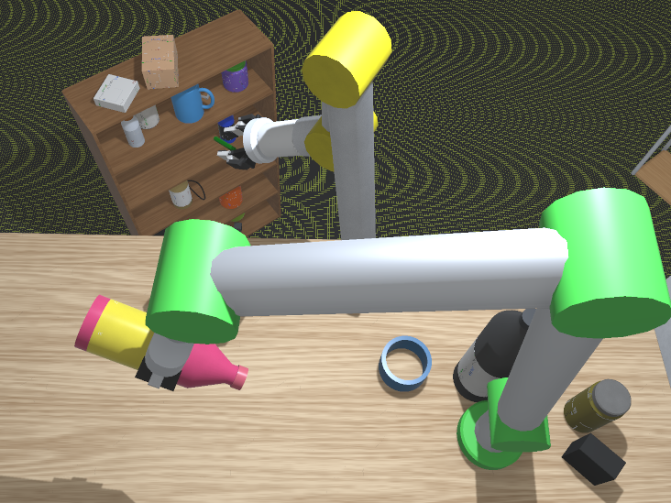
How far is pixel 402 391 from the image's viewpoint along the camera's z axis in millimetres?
1121

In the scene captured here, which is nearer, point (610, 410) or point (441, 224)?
point (610, 410)

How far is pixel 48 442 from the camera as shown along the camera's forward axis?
1.045 meters

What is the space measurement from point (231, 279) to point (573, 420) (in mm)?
794

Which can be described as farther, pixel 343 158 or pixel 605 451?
pixel 605 451

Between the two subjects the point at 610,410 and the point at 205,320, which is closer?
the point at 205,320

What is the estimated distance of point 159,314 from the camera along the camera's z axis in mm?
546

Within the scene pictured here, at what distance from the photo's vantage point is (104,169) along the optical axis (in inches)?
63.60

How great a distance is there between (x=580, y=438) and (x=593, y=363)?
171 mm

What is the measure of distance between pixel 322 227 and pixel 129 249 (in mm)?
1162

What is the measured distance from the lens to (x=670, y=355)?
145.4 cm

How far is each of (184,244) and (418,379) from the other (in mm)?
638

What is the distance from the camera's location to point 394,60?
276.7 cm

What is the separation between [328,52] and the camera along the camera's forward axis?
2.219ft

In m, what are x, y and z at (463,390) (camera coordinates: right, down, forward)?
(0.233, 0.254, 1.105)

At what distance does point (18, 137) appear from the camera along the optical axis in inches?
96.24

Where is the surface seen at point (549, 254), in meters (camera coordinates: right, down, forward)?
(0.170, 0.002, 0.481)
